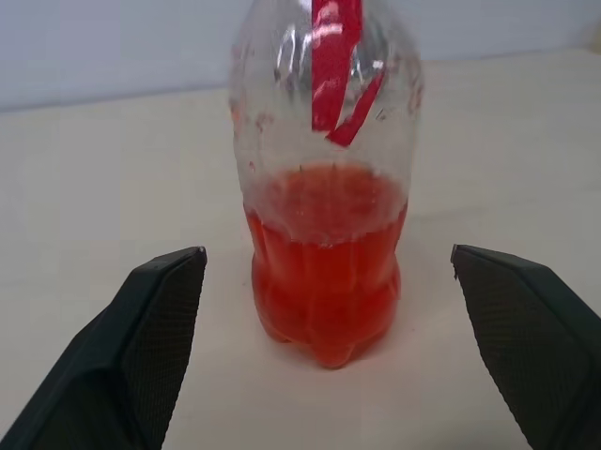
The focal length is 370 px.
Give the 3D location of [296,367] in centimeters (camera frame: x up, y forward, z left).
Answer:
(-5.9, 15.5, 0.2)

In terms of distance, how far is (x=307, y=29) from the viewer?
9.0 centimetres

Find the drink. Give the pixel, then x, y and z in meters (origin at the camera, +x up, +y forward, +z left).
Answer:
(325, 263), at (-0.012, 0.125, -0.008)

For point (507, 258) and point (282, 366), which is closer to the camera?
point (507, 258)

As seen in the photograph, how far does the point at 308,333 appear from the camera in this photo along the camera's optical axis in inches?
5.60

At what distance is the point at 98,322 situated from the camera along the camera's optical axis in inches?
2.51

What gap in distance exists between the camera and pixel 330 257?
123mm

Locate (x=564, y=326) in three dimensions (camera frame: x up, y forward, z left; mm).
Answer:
(-17, 62, -45)

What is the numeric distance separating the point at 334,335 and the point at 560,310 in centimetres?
8.7

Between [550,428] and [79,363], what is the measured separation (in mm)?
81

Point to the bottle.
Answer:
[325,187]

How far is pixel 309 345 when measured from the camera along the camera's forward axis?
147mm

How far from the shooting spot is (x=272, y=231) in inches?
4.92

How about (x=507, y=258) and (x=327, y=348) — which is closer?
(x=507, y=258)

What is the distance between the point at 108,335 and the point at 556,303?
0.078 m

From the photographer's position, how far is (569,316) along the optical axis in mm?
63

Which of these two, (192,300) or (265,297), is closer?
(192,300)

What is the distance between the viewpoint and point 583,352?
5.8 cm

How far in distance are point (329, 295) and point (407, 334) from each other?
0.053m
